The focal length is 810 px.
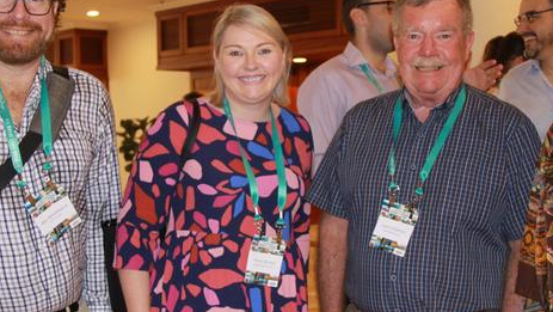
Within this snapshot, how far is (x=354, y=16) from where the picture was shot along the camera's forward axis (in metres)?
3.55

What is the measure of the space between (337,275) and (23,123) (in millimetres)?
987

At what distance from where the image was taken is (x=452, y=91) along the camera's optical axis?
7.42 feet

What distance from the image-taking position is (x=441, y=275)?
7.09 ft

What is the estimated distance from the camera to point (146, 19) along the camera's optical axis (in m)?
11.9

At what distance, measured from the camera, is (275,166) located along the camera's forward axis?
2214 mm

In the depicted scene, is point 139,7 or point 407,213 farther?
point 139,7

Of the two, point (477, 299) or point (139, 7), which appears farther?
point (139, 7)

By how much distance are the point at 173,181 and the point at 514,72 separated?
183cm

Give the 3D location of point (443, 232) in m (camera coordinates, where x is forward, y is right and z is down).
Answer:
(2.16, 0.45, 0.21)

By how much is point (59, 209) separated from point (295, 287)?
2.17ft

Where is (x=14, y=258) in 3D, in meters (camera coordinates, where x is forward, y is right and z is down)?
(2.08, -0.66, 0.26)

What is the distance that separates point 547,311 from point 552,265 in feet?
0.39

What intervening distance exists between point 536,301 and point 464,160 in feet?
1.35

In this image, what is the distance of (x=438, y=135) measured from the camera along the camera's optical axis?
7.30ft

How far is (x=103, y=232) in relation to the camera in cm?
236

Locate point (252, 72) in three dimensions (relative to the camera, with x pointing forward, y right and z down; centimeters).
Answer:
(220, -7, -23)

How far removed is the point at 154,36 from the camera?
12.0 m

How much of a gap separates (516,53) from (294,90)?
6692 millimetres

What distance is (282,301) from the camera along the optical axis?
85.7 inches
